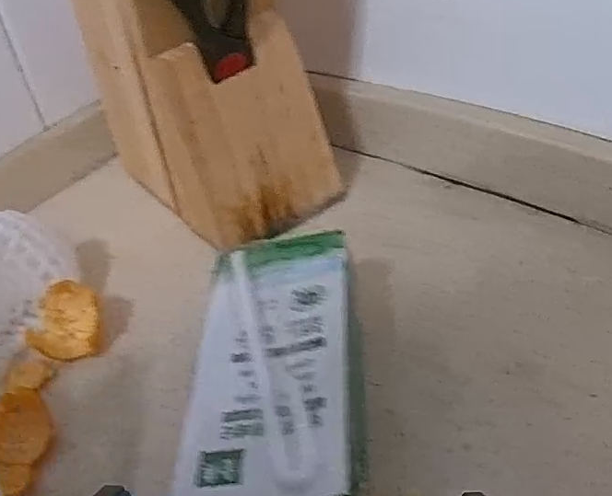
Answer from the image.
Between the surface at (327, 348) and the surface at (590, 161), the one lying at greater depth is the surface at (590, 161).
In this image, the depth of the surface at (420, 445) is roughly 0.236m.
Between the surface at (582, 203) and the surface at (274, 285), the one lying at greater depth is the surface at (582, 203).
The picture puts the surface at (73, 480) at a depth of 0.255m.
